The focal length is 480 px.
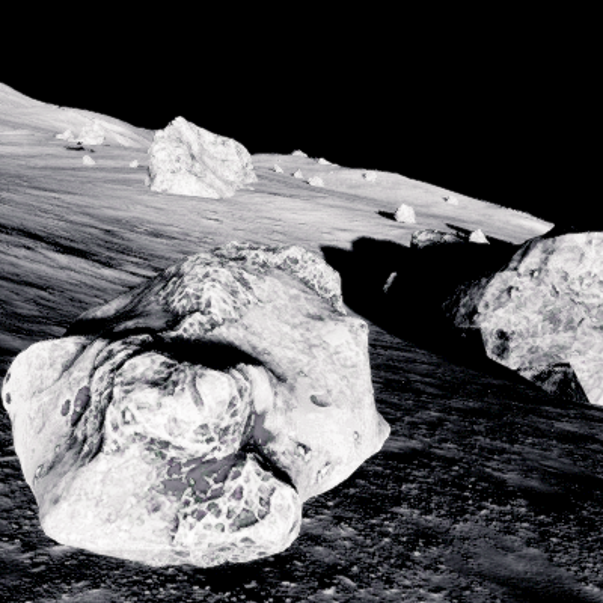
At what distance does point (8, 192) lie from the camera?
31.5 metres

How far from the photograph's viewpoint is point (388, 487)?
6.48 meters

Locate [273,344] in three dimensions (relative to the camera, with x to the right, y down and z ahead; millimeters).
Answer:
(-339, 536, 5946)

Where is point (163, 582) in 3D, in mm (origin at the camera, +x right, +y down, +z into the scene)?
(-1125, 2303, 3902)

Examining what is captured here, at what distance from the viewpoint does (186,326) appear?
5.36 metres

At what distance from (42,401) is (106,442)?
1.50 meters

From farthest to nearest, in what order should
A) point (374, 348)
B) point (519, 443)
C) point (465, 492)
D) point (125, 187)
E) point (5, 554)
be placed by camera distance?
point (125, 187)
point (374, 348)
point (519, 443)
point (465, 492)
point (5, 554)

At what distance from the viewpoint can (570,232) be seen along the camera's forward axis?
14.0m

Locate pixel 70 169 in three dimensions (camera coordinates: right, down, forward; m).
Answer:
(-29.86, -16.98, 63.24)

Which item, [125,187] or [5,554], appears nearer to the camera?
[5,554]

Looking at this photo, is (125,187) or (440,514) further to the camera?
(125,187)

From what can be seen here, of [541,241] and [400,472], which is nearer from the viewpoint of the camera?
[400,472]

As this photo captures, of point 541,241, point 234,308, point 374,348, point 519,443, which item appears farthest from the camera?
point 374,348

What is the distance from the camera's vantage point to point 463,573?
195 inches

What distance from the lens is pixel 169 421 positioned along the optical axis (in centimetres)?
352

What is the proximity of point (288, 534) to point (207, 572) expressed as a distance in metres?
0.82

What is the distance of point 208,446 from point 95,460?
888 millimetres

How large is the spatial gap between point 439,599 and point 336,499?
168cm

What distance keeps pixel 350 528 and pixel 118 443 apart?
293 centimetres

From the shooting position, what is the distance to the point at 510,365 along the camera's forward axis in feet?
44.6

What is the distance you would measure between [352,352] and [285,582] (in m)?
3.02

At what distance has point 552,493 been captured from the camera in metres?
7.45

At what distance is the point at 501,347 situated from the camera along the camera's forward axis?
46.7 feet
